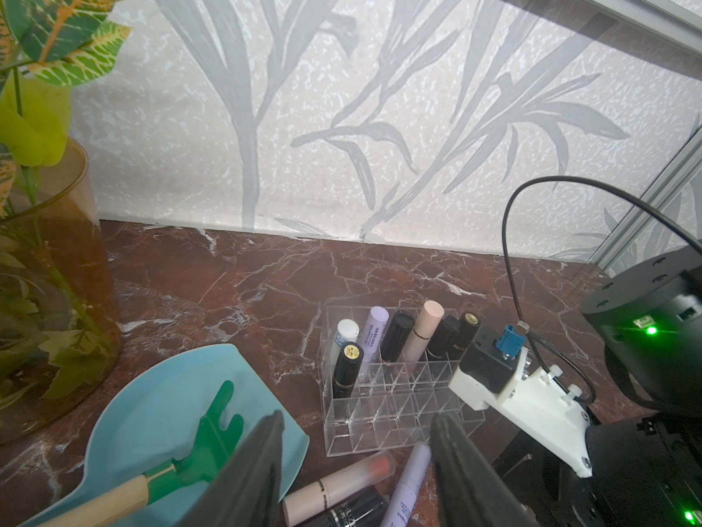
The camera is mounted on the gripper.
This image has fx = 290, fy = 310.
**Is the gap between the camera and the teal scoop seen at (154, 434) smaller than 58 centimetres?
(1) No (2) Yes**
(2) Yes

**Is the gap between the camera and the surface at (499, 46) smaller than 60 centimetres?
(1) No (2) Yes**
(2) Yes

**Is the gap between the camera and the green toy rake seen at (209, 434) smaller than 30 centimetres?
(1) Yes (2) No**
(1) Yes

**Is the gap between the camera and the surface at (171, 41) smaller than 60 centimetres?
(1) No (2) Yes**
(2) Yes

